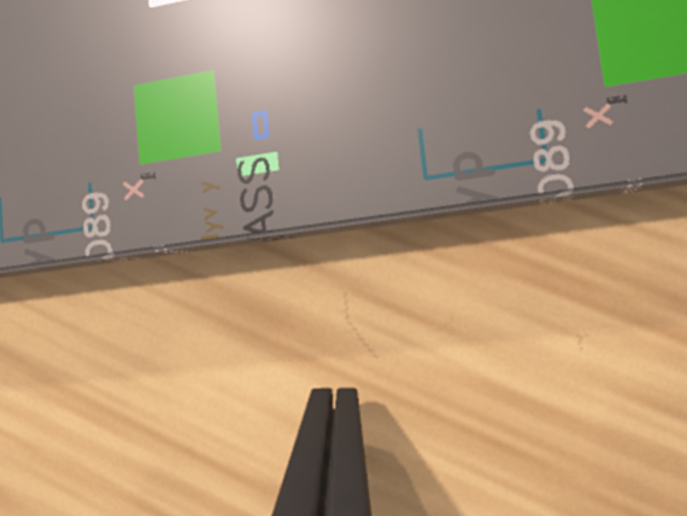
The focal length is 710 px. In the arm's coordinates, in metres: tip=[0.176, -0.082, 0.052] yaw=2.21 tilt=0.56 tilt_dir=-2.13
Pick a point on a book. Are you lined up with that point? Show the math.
Book: pixel (361, 51)
Spot straight below the gripper: (342, 402)
Gap right in the image ≈ 0.008 m
Gap up in the image ≈ 0.069 m
Image right, in the arm's axes = (cos(yaw), sin(yaw)) = (cos(2.21), sin(2.21)) = (-0.597, 0.803)
Image up, in the arm's axes = (-sin(yaw), cos(yaw)) = (-0.803, -0.597)
Move = gap right × image right + gap up × image up = 0.008 × (-0.597, 0.803) + 0.069 × (-0.803, -0.597) = (-0.060, -0.035) m
Target = tip + move = (0.176, -0.082) + (-0.060, -0.035) = (0.116, -0.117) m
Length of the move = √((-0.060)² + (-0.035)²) = 0.069 m
Lined up (within 0.02 m)? 0.069 ≥ 0.02, so no
